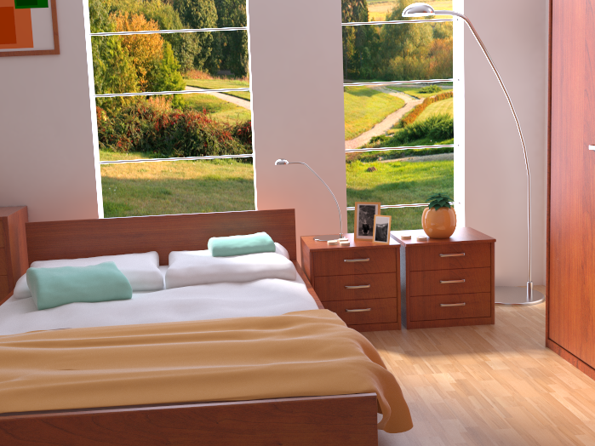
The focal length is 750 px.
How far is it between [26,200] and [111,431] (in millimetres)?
2375

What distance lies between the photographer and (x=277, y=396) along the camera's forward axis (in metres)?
2.15

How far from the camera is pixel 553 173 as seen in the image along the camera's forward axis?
10.7ft

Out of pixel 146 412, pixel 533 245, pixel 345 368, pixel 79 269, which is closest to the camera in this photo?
pixel 146 412

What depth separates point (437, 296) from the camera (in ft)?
12.3

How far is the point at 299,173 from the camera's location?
4268mm

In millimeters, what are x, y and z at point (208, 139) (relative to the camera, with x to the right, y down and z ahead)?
(-738, -699, 6246)

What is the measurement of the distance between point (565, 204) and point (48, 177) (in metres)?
2.65

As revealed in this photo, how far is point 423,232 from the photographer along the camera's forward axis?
3947 mm

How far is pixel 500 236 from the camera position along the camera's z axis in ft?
14.6

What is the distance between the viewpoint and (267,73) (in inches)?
164

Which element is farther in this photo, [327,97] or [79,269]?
[327,97]

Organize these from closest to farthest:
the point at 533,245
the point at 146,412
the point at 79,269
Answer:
1. the point at 146,412
2. the point at 79,269
3. the point at 533,245

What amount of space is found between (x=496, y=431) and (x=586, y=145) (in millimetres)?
1154

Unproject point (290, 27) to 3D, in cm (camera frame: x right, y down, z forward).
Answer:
(-4, -107, 414)

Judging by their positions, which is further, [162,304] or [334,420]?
[162,304]

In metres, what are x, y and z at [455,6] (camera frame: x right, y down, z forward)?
(0.90, -1.24, 4.36)

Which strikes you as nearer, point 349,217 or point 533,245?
point 533,245

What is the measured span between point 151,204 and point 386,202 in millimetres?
1964

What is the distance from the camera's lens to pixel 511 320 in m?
3.84

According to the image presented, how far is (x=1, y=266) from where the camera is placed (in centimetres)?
375

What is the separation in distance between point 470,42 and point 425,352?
72.9 inches

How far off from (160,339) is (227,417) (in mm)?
556
